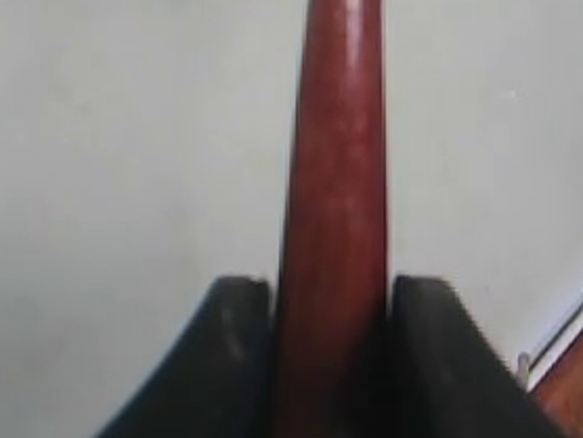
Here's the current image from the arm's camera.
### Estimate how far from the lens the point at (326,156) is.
I'd estimate 10.8 cm.

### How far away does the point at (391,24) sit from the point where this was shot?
Its depth is about 34.0 cm.

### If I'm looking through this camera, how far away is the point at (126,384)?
About 34.5 cm from the camera.

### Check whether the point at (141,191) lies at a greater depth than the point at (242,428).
Yep

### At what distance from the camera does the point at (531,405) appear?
9.1 cm, roughly.

